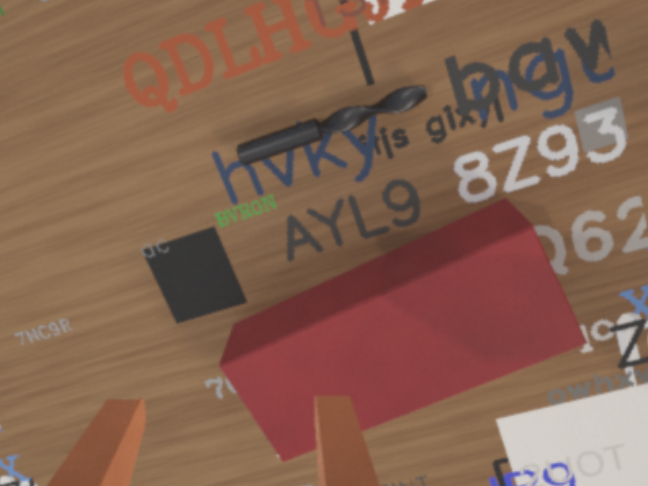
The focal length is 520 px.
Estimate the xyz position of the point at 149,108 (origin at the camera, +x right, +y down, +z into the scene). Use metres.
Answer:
(-0.069, -0.053, 0.199)

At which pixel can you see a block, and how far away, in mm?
[405, 329], 196 mm

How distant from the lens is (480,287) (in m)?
0.189

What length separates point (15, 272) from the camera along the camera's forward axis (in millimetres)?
228

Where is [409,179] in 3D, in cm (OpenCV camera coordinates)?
(3.4, -2.6, 20.7)

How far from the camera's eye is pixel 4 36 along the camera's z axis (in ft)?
0.622

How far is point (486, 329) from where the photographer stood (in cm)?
19.5

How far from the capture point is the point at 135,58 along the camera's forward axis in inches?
7.54

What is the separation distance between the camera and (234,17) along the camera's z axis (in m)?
0.185

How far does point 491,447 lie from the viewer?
25.5 centimetres

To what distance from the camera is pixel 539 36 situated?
18.6cm
